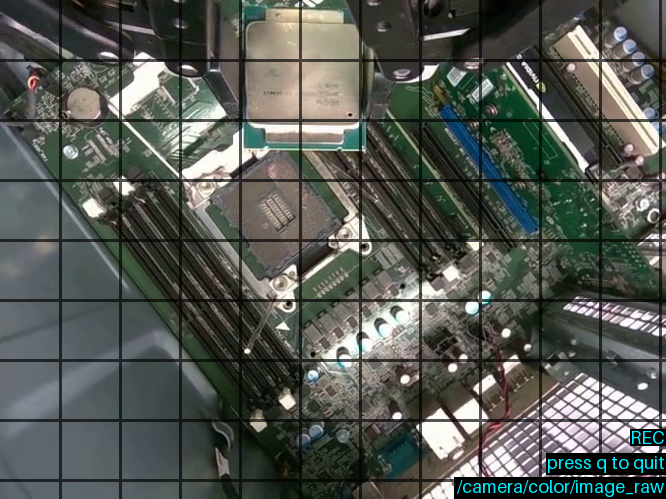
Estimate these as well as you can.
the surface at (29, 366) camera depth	14 cm
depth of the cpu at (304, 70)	15 cm
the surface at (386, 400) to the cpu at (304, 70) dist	19 cm
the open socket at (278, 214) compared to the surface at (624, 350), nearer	The surface at (624, 350)
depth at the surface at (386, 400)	25 cm
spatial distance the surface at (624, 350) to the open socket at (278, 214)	19 cm
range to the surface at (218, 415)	23 cm
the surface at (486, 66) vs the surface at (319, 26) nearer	The surface at (486, 66)
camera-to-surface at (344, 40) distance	15 cm
